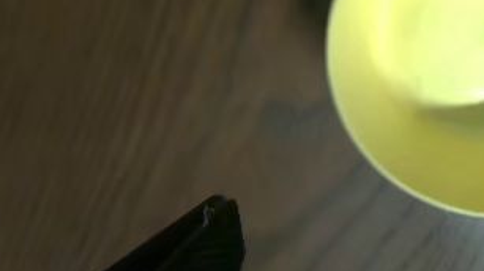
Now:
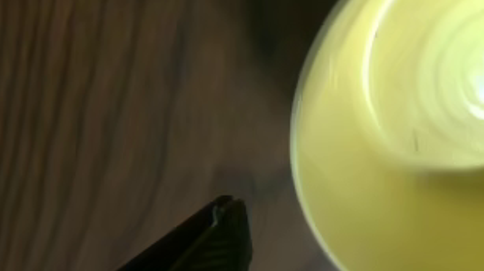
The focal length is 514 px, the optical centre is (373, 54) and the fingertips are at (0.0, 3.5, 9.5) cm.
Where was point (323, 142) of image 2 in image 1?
[349, 81]
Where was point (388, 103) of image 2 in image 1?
[400, 53]
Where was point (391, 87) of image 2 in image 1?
[402, 40]
